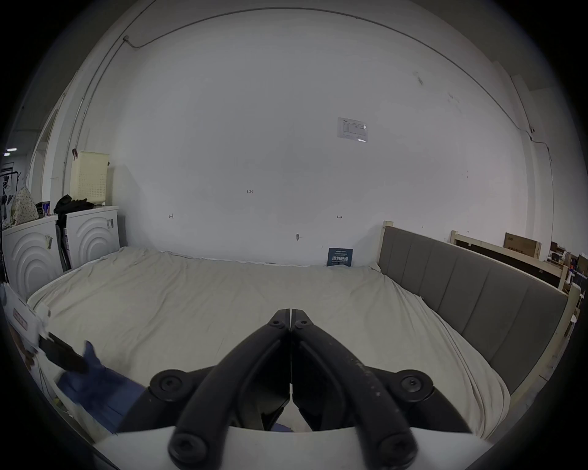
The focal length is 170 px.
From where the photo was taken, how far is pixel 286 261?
1.197 m

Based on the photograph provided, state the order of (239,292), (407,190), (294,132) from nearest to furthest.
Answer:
1. (239,292)
2. (294,132)
3. (407,190)

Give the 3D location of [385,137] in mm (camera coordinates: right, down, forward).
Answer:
(681, -730, 1045)

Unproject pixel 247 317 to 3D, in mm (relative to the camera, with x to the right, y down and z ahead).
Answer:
(-161, 282, 546)

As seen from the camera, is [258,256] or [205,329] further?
[258,256]

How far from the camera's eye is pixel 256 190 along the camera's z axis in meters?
1.109

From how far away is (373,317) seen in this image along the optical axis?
0.558 metres

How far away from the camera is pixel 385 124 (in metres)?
1.024

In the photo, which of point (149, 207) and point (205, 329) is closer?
point (205, 329)

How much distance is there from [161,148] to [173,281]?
109.4 centimetres

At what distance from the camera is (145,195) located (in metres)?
1.084

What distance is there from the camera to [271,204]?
1.128 metres

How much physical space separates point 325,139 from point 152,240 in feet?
5.142

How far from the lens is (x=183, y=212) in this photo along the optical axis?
44.04 inches

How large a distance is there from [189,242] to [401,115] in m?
1.936

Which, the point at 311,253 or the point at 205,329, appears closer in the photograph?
the point at 205,329

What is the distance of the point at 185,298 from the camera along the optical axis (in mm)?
580

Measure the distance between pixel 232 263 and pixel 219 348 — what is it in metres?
0.706

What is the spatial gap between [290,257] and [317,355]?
3.727 ft

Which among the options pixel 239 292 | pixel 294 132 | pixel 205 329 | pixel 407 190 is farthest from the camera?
pixel 407 190

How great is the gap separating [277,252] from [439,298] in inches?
38.47

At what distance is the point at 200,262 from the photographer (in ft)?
3.275

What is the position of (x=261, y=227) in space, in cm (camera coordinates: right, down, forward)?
(-21.6, -5.5, 115.3)
